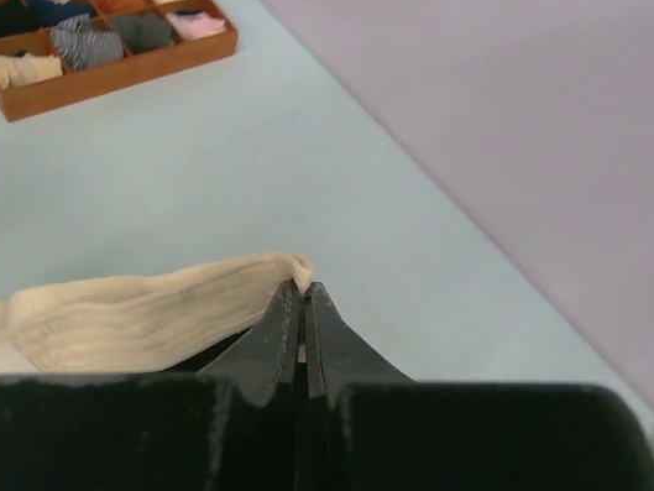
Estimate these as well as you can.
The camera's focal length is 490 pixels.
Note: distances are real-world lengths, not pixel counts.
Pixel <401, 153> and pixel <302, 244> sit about 9.4 in from each other.
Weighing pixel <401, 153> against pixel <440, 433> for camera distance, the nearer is pixel <440, 433>.
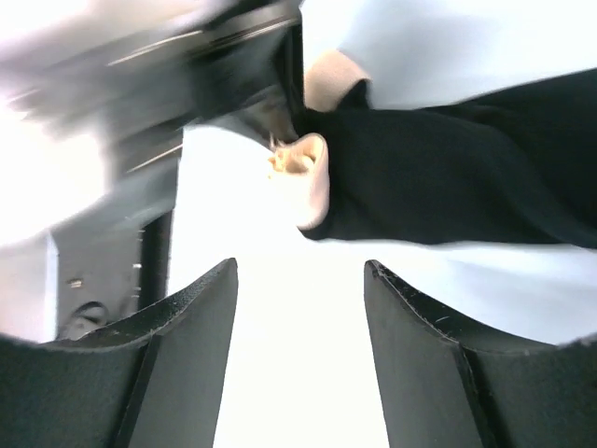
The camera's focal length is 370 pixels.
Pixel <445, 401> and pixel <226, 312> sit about 3.2 in from each other.
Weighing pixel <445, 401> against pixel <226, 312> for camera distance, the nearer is pixel <445, 401>.
